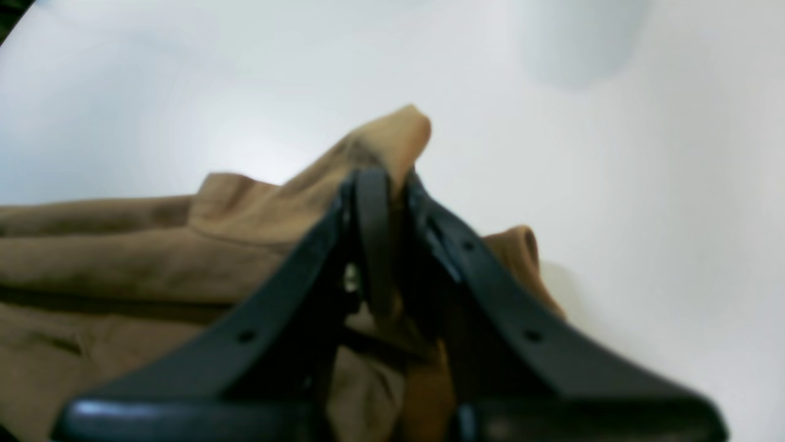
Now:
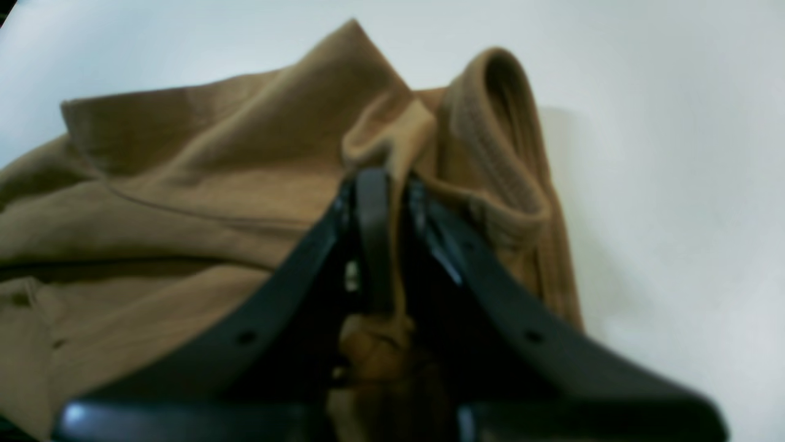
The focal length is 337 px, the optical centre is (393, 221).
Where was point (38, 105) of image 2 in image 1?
[94, 148]
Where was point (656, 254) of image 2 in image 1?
hidden
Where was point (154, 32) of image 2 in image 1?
[218, 110]
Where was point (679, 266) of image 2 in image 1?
hidden
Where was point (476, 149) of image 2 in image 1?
hidden
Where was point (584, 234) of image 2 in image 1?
hidden
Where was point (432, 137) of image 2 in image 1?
hidden
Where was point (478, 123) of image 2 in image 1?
hidden
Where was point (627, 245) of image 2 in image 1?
hidden
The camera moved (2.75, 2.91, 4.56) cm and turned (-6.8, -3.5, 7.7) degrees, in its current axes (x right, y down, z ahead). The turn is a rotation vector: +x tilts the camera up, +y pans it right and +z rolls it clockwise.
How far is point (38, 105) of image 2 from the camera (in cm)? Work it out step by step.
Match in image 1: (94, 148)
Lens distortion: too large to triangulate
Estimated depth ≈ 28.0 cm
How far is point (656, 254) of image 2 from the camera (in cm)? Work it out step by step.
Match in image 1: hidden, so can't triangulate
Estimated depth ≈ 10.8 cm
